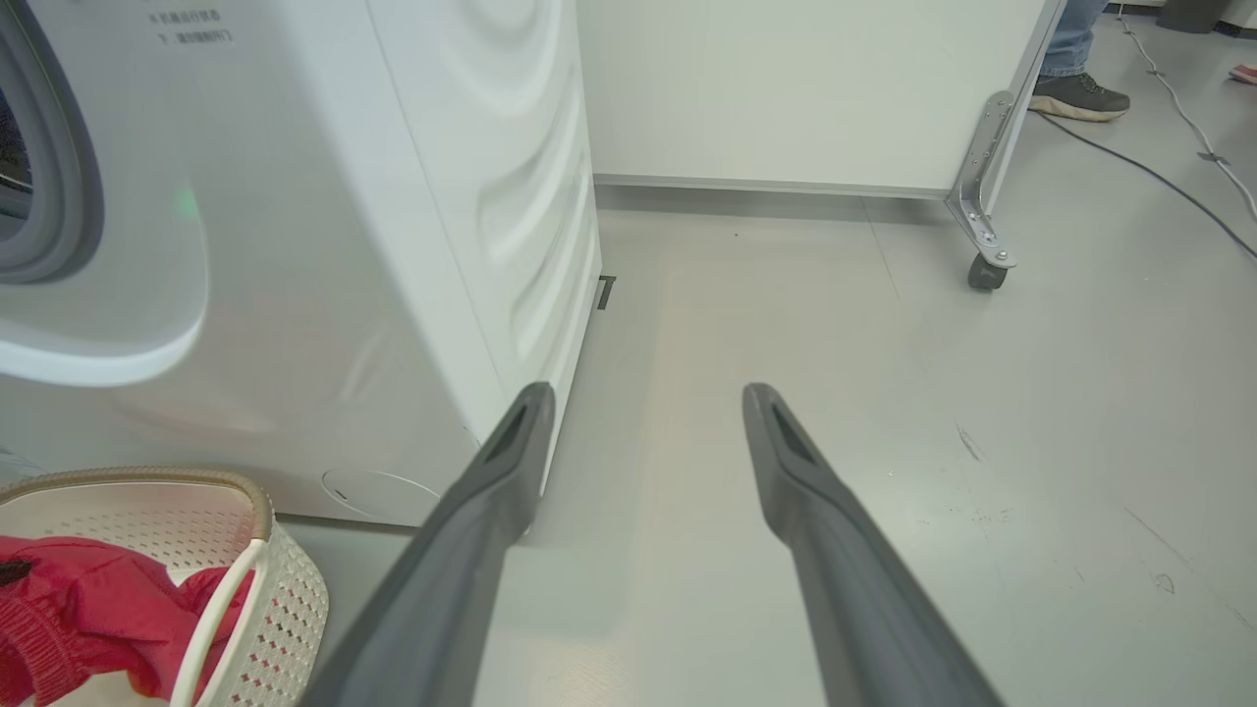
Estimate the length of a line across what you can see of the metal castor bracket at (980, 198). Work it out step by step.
Physical size ~ 25.3 cm
Edge pixels: (980, 118), (981, 289)
Size in pixels = sqrt((981 - 980)**2 + (289 - 118)**2) = 171 px
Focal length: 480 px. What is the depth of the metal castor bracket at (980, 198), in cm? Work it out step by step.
Distance from the camera = focal length * physical size / size in pixels = 480 * 25.3 / 171 = 71.0 cm
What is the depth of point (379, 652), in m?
0.06
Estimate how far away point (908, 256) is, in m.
0.77
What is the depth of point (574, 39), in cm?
54.0
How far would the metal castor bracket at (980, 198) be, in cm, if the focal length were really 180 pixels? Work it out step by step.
Distance from the camera = focal length * physical size / size in pixels = 180 * 25.3 / 171 = 26.6 cm
